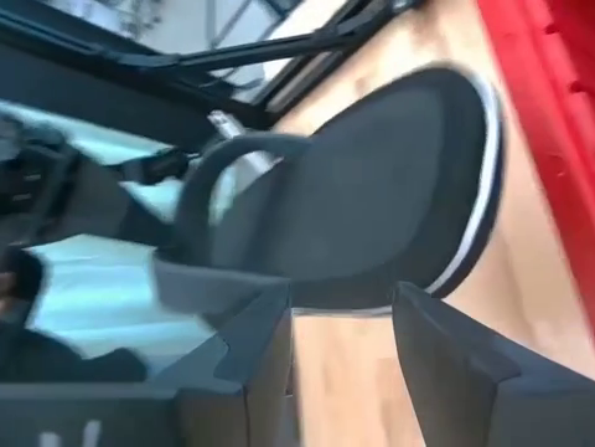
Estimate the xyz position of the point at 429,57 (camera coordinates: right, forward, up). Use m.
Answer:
(0.157, 0.470, 0.196)

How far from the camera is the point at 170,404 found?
3.5 cm

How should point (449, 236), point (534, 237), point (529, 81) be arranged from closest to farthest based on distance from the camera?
1. point (449, 236)
2. point (529, 81)
3. point (534, 237)

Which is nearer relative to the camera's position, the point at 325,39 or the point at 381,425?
the point at 381,425

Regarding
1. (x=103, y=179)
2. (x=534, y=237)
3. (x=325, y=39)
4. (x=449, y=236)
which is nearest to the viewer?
(x=449, y=236)

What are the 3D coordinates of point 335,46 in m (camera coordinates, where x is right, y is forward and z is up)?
(0.054, 0.562, 0.248)

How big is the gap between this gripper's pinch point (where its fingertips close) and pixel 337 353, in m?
0.436

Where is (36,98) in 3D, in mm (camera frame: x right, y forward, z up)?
(-342, 534, 164)

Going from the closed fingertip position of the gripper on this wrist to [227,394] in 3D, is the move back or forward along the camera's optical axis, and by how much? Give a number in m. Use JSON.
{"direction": "back", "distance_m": 0.060}

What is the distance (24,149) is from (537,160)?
0.789 ft

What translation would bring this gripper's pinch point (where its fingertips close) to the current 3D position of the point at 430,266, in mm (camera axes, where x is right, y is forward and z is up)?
(34, 34, 4)

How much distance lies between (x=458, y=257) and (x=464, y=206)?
0.019 meters

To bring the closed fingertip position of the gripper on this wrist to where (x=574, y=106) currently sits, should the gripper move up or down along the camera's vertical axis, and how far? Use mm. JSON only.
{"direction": "up", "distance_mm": 67}

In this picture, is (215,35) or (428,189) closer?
(428,189)

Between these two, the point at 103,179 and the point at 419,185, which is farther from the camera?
the point at 103,179

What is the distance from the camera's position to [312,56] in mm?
633

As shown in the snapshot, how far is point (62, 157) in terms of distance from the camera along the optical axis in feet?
0.698

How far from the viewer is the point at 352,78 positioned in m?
0.574

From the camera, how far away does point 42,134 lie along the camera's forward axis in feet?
0.693

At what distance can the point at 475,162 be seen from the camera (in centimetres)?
14.3

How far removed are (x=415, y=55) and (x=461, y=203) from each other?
0.408 meters

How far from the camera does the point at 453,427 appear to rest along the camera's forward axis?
7.2 centimetres

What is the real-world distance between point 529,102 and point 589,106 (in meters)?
0.022

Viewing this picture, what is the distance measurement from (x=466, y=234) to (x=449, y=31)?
1.329ft

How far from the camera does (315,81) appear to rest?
0.634m

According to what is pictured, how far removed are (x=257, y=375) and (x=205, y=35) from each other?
12.492 feet

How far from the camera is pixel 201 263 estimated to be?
25.9 cm
